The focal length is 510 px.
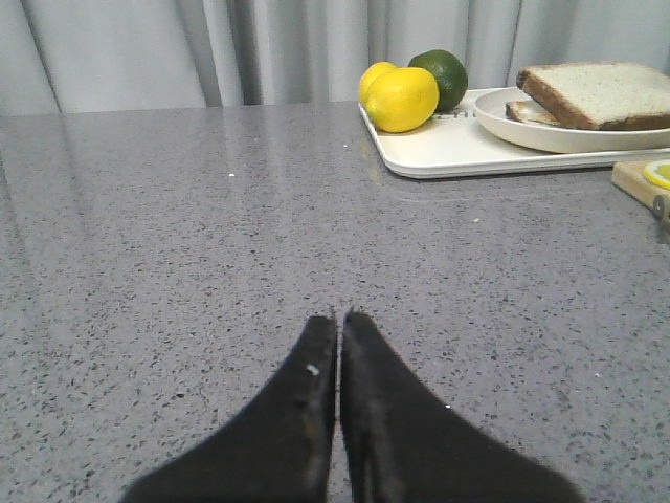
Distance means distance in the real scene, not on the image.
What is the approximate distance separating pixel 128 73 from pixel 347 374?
0.66m

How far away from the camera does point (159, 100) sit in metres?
0.68

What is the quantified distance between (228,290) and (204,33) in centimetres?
49.1

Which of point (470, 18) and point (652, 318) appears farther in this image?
point (470, 18)

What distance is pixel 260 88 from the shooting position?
0.71 m

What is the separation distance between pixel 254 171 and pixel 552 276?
26.5 centimetres

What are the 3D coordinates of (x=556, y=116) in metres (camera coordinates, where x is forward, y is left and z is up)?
(0.439, -0.187, 0.095)

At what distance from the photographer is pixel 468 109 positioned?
23.42 inches

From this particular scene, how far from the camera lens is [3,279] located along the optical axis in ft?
0.99

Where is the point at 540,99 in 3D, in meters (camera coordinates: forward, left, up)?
(0.453, -0.180, 0.113)

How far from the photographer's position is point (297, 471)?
0.06 metres

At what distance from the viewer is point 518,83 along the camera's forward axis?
1.573ft

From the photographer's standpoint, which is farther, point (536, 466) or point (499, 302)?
point (499, 302)

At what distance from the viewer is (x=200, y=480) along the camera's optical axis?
0.06 m

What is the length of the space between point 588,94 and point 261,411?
0.45 metres

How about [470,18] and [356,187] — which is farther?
[470,18]

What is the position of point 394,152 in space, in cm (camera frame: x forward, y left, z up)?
(46.9, -5.3, 6.9)

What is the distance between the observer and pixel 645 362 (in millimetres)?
216

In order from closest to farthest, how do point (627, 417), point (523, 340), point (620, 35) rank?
point (627, 417), point (523, 340), point (620, 35)

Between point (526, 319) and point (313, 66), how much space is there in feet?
1.78

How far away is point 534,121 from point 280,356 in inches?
13.95

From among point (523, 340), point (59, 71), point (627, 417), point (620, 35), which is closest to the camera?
point (627, 417)

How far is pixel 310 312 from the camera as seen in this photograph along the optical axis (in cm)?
25.6
